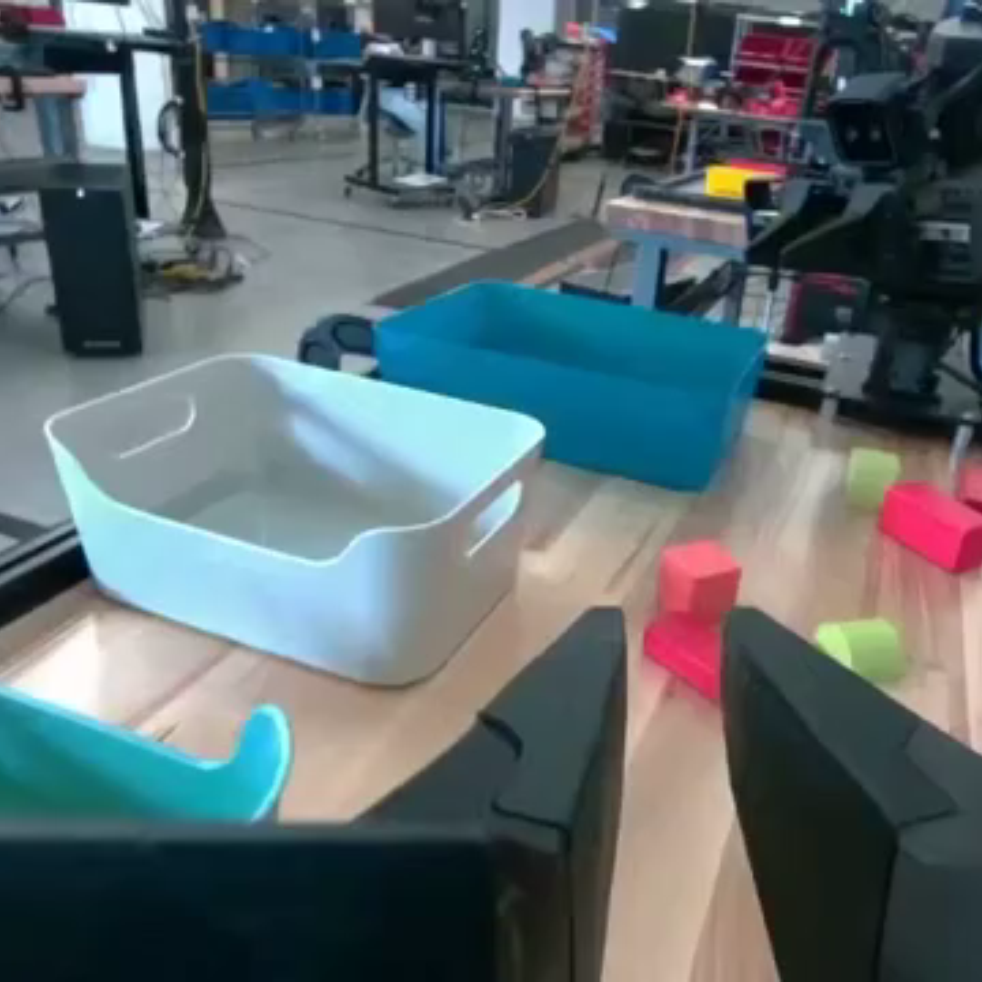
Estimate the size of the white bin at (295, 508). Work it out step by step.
Actual size ≈ 20.0 cm
Edge pixels: (53, 458), (513, 565)
Apparent size = √((513 - 53)² + (565 - 458)²) = 472 px
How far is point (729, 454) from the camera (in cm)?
62.3
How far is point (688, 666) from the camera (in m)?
0.390
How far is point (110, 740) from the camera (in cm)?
25.8
